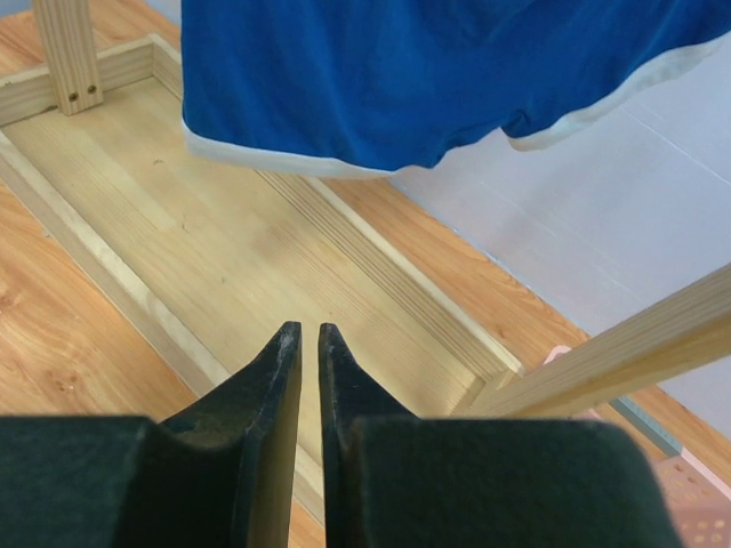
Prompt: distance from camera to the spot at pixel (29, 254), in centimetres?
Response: about 42 centimetres

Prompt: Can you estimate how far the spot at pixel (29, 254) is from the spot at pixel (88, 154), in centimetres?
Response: about 13 centimetres

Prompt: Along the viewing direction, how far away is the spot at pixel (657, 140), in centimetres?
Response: about 46 centimetres

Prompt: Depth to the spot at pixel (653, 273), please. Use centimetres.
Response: about 54 centimetres

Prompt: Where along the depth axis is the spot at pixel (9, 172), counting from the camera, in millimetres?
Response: about 418 millimetres

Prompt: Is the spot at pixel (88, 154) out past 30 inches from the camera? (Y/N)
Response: N

